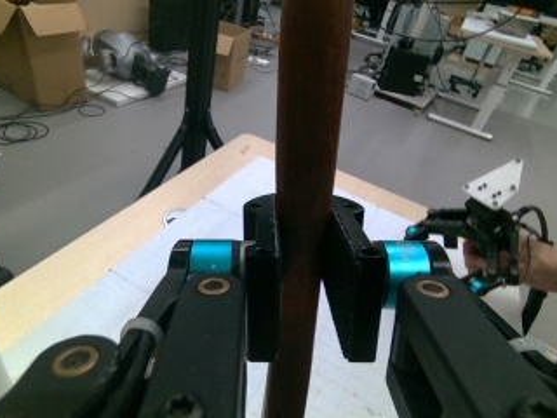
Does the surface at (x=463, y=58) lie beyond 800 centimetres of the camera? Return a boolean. false
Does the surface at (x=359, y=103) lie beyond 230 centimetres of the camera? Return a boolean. true
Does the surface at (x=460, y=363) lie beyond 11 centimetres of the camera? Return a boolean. false
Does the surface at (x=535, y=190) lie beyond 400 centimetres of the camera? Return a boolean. false
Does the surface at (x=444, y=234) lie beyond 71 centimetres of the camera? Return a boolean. false
